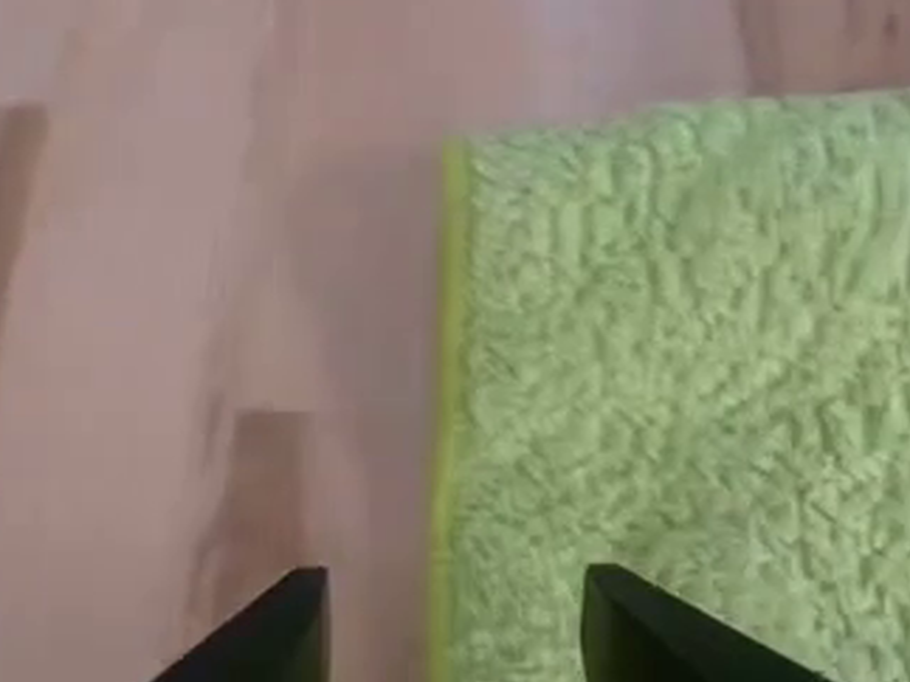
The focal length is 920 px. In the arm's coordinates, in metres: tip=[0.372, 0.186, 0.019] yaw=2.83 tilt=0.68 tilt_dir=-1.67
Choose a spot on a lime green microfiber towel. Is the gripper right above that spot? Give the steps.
Lime green microfiber towel: pixel (855, 328)
Going straight down, the gripper lands at: (469, 627)
Error right in the image ≈ 0.059 m
Error up in the image ≈ 0.043 m
Image right, in the arm's axes = (cos(yaw), sin(yaw)) = (cos(2.83), sin(2.83)) = (-0.952, 0.307)
Image up, in the arm's axes = (-sin(yaw), cos(yaw)) = (-0.307, -0.952)
Move = error right * image right + error up * image up = 0.059 * (-0.952, 0.307) + 0.043 * (-0.307, -0.952) = (-0.069, -0.023) m
Goal = tip + move = (0.372, 0.186) + (-0.069, -0.023) = (0.303, 0.163) m
Length of the move = sqrt((-0.069)^2 + (-0.023)^2) = 0.073 m
Lined up (within 0.02 m)? 0.073 >= 0.02, so no
